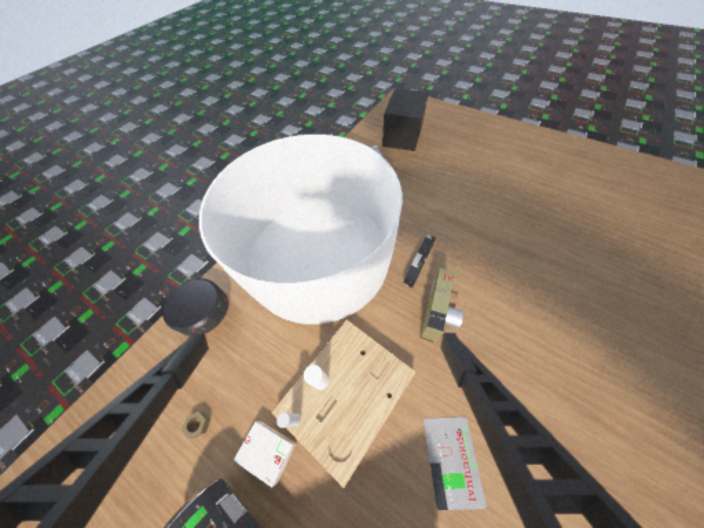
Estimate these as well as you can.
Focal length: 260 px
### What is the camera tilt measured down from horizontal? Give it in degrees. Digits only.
59

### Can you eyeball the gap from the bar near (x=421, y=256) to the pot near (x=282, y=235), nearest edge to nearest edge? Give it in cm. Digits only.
3

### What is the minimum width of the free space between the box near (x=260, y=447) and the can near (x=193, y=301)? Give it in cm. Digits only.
15

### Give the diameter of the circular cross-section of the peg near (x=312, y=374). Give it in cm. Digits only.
2

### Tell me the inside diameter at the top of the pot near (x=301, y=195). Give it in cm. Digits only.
25

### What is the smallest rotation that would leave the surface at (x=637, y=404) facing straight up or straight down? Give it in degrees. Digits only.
0

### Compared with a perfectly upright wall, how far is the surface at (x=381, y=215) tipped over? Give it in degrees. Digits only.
3

